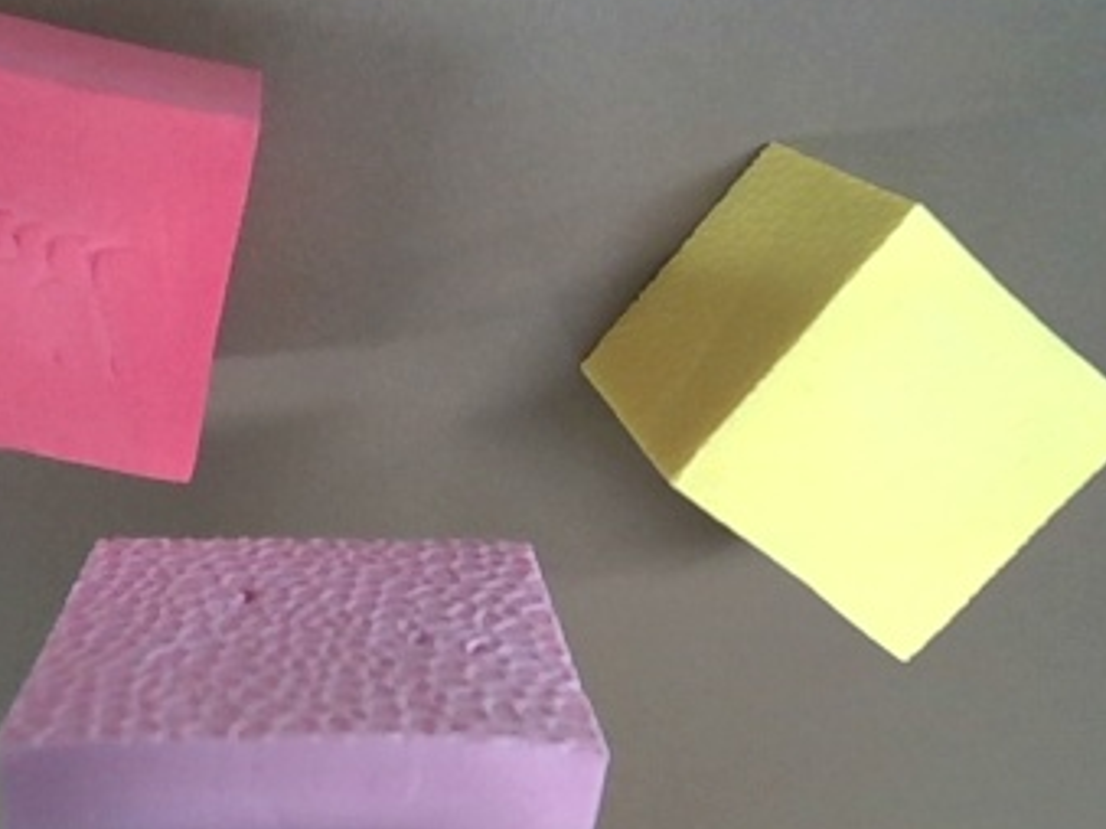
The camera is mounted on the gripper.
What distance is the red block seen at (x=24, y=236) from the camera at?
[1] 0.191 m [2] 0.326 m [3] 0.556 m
1
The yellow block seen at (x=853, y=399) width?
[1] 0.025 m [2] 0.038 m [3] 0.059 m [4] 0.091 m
3
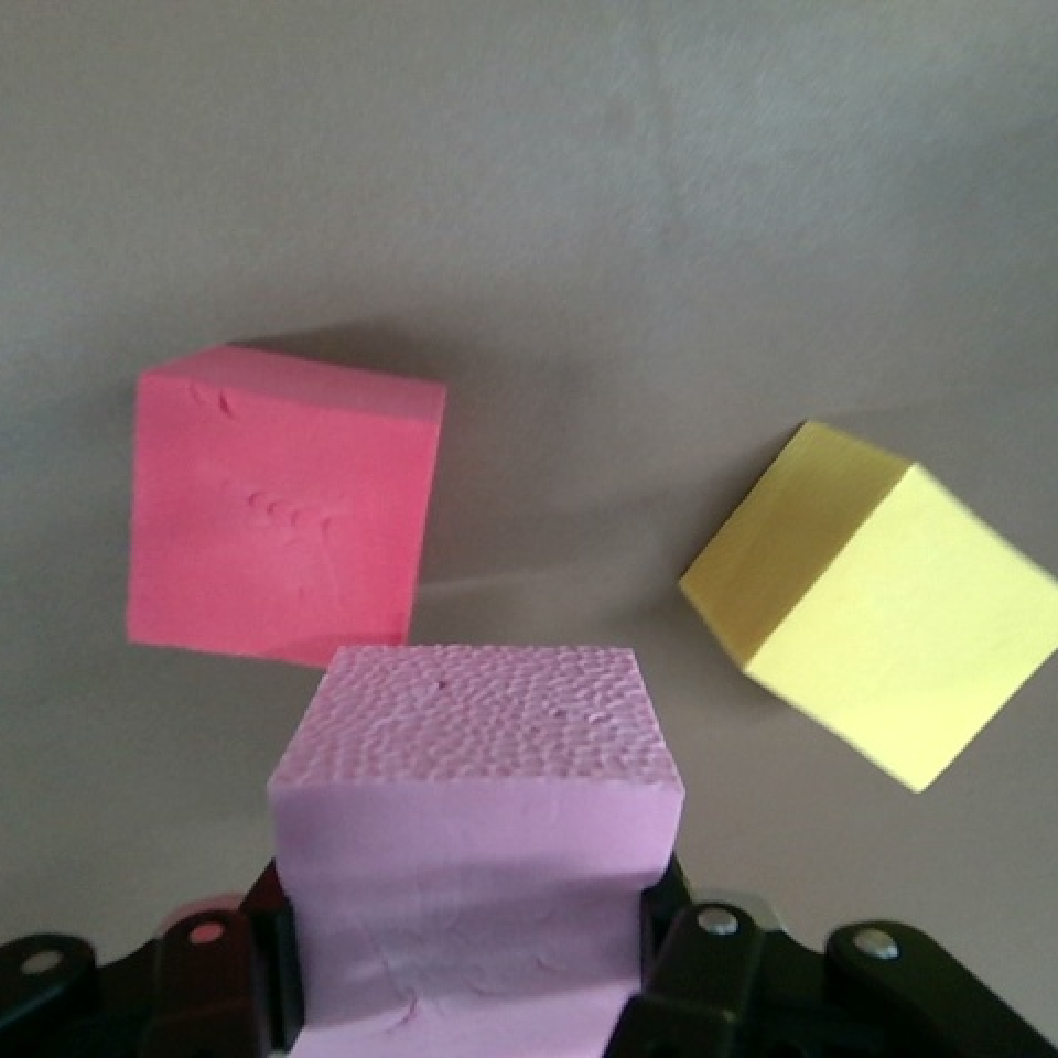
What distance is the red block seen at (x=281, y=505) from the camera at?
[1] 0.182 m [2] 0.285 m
1
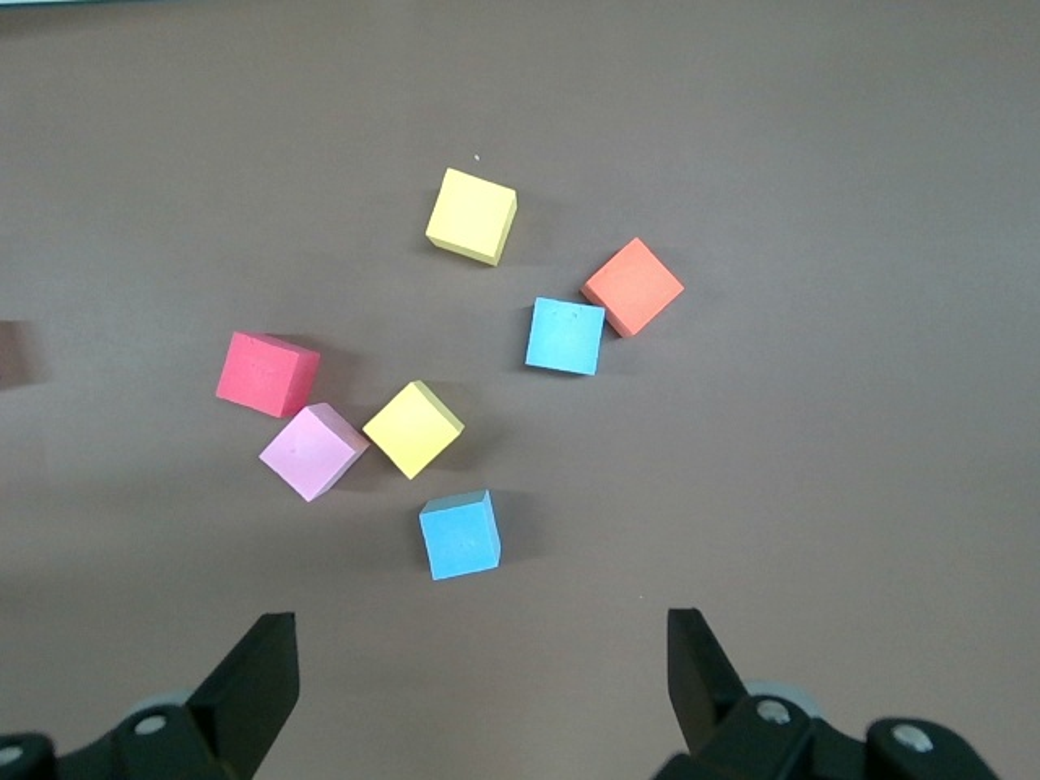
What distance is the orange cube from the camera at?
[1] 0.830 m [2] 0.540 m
2
